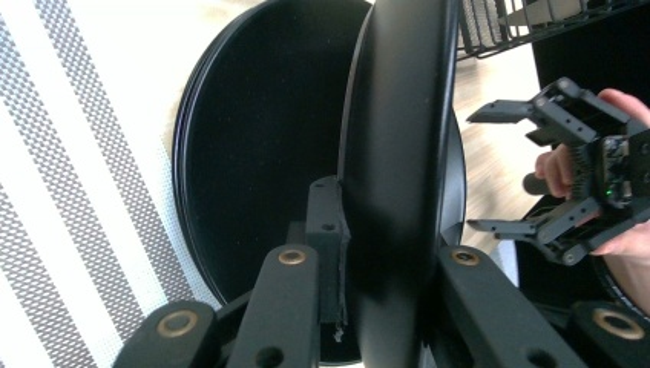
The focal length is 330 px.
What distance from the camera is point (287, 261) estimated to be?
0.239 ft

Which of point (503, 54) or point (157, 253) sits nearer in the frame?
point (157, 253)

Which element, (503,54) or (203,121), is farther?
(503,54)

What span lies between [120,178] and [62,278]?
0.046 metres

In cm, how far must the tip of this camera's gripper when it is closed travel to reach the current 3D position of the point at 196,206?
6.6

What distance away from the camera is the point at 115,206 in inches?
5.84

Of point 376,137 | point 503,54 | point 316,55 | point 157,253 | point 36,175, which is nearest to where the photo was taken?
point 376,137

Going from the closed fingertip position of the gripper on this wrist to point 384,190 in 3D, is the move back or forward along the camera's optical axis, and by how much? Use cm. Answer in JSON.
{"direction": "back", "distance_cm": 3.4}

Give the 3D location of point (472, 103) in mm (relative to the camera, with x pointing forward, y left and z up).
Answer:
(349, -155, 85)

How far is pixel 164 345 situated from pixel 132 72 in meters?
0.145

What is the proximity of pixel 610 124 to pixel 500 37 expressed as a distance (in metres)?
0.153

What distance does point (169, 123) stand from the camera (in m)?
0.164

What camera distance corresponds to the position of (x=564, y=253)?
0.751 ft

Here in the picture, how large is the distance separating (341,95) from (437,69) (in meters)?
0.150

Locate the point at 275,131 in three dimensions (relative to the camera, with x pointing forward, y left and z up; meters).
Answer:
(0.182, 0.028, 0.029)

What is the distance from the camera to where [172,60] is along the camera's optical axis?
165mm

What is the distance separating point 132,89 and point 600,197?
0.297 meters

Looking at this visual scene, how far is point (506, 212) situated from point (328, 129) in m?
0.290

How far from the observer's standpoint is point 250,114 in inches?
6.71

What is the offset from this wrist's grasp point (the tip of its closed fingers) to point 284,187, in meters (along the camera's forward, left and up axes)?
(0.071, 0.032, 0.006)

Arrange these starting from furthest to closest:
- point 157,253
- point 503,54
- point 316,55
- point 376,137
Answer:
1. point 503,54
2. point 316,55
3. point 157,253
4. point 376,137

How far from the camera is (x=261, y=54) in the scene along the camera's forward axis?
0.167 m

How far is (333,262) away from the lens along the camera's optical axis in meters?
0.083

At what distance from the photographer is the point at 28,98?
13.1cm

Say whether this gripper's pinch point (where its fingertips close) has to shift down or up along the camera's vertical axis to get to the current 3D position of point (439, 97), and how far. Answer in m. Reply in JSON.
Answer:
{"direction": "up", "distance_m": 0.025}

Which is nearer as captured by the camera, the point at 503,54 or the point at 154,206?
the point at 154,206

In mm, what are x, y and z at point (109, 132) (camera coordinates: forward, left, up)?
(148, 97, 23)
